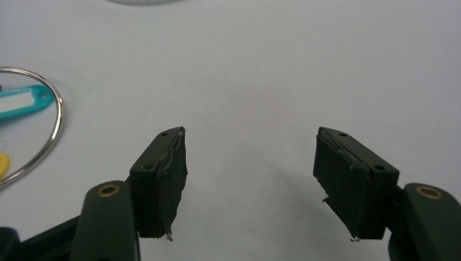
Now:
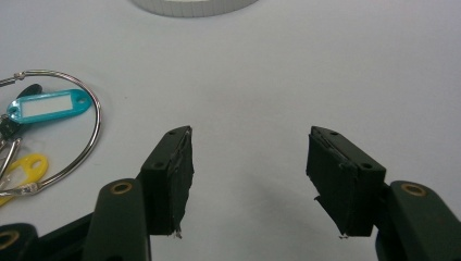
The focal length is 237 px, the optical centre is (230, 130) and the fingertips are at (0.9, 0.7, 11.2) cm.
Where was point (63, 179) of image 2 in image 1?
[26, 175]
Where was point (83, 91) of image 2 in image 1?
[44, 86]
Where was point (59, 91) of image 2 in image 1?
[19, 88]
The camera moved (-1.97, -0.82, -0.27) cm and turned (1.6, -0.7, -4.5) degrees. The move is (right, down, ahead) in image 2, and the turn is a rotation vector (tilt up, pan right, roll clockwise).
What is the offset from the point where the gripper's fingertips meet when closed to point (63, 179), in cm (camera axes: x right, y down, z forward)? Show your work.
In image 1: (26, 175)
Lens distortion: small
Corrected for the turn = (26, 175) rotated by (-1.6, 0.7, 4.5) degrees = (27, 165)
Shift in x = 27 − 63 = -36 px
Pixels from centre = 27 − 230 = -203 px
Depth = (focal length × move right − pixels from centre × move ahead) / shift = (237 × (-1.97) − (-203) × (-0.27)) / (-36) = (-466.89 − 54.81) / (-36) = -521.7 / (-36) = 14.5 cm
Right of the camera = (x − centre x) × depth / focal length = (63 − 230) × 14.5 / 237 = -10.2 cm
Down from the camera = (y − centre y) × depth / focal length = (179 − 130) × 14.5 / 237 = 3.0 cm
From the fingertips = (right, down, depth) − fingertips = (-10.2, 3.0, 14.5) − (0.9, 0.7, 11.2) = (-11.1, 2.3, 3.3) cm
Between the fingers? no
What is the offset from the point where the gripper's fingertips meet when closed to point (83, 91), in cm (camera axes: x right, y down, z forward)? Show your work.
In image 1: (44, 86)
Lens distortion: small
Corrected for the turn = (44, 86) rotated by (-1.6, 0.7, 4.5) degrees = (53, 79)
Shift in x = 53 − 83 = -30 px
Pixels from centre = 53 − 230 = -177 px
Depth = (focal length × move right − pixels from centre × move ahead) / shift = (237 × (-1.97) − (-177) × (-0.27)) / (-30) = (-466.89 − 47.79) / (-30) = -514.68 / (-30) = 17.2 cm
Right of the camera = (x − centre x) × depth / focal length = (83 − 230) × 17.2 / 237 = -10.7 cm
Down from the camera = (y − centre y) × depth / focal length = (91 − 130) × 17.2 / 237 = -2.8 cm
From the fingertips = (right, down, depth) − fingertips = (-10.7, -2.8, 17.2) − (0.9, 0.7, 11.2) = (-11.6, -3.5, 6.0) cm
Between the fingers? no
